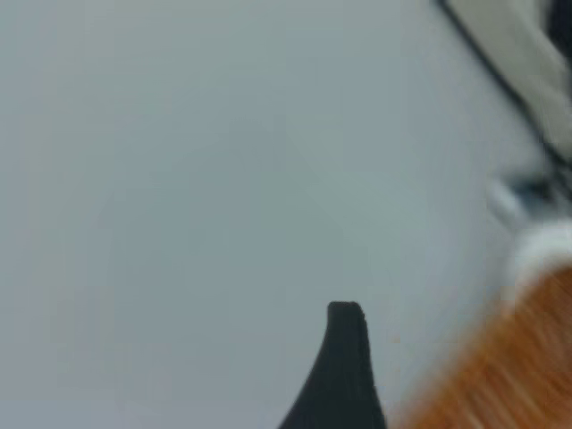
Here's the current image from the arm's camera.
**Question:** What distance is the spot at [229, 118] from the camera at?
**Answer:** 596 mm.

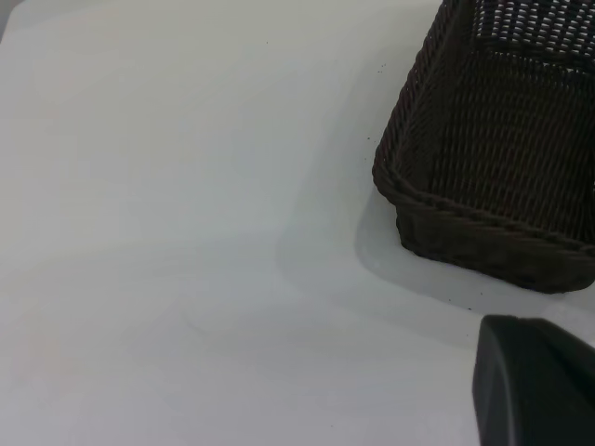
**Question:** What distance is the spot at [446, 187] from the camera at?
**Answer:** 492 mm.

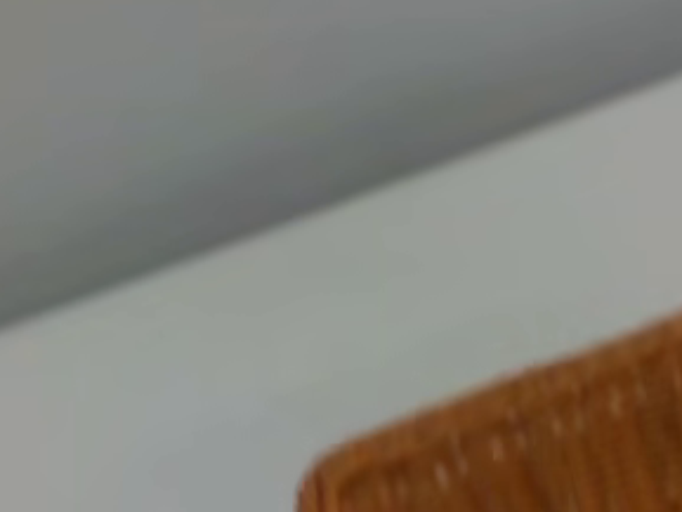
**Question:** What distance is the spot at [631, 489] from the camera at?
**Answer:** 557 mm.

